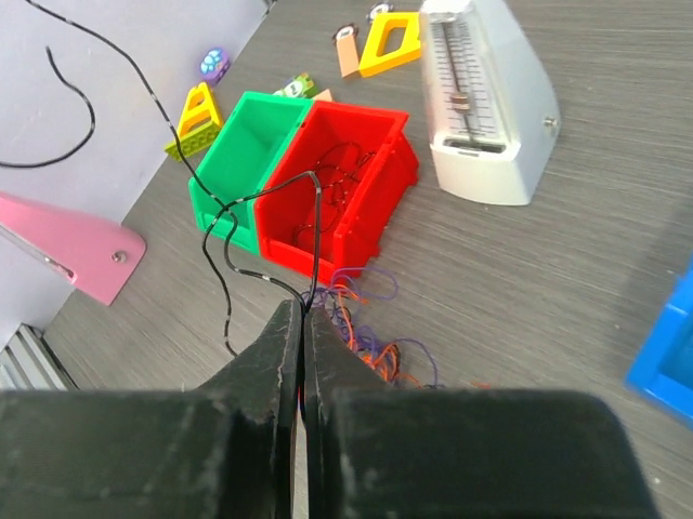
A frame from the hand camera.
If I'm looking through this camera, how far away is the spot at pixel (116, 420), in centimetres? 3.2 centimetres
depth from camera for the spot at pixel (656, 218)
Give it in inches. 15.6 inches
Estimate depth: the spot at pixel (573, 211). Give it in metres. 0.427 metres
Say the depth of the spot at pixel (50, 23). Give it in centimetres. 61.5 centimetres
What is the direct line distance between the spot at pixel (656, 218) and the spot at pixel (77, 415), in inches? 17.9 inches
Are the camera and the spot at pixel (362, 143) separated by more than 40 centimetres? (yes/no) Yes
